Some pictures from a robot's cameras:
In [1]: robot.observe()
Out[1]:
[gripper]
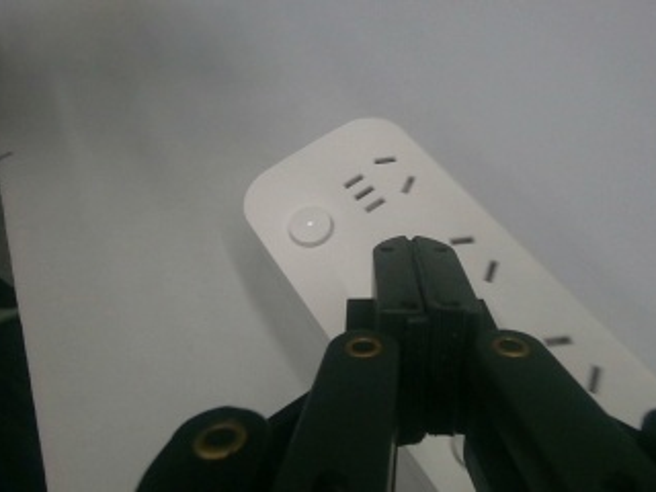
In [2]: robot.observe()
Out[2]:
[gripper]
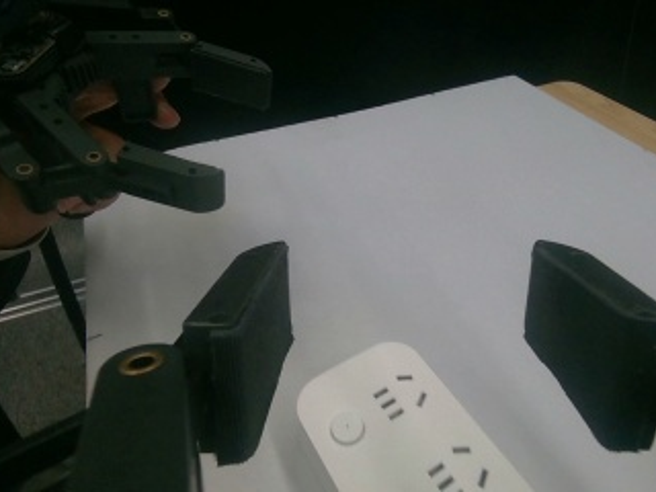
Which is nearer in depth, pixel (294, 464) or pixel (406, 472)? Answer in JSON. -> {"estimate": "pixel (406, 472)"}
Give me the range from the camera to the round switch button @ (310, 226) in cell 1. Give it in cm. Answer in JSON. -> {"estimate_cm": 15}
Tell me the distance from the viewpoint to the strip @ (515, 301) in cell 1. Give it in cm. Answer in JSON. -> {"estimate_cm": 13}
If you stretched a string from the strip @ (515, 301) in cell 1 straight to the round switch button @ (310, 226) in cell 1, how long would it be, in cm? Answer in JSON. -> {"estimate_cm": 7}
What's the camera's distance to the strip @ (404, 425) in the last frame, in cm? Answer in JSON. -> {"estimate_cm": 20}
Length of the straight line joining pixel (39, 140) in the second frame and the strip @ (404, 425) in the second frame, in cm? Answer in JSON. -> {"estimate_cm": 20}
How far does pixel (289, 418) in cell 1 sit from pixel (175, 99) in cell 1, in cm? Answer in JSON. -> {"estimate_cm": 21}
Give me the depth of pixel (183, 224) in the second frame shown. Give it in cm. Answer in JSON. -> {"estimate_cm": 37}
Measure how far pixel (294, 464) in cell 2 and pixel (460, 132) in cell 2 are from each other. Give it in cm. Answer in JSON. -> {"estimate_cm": 36}
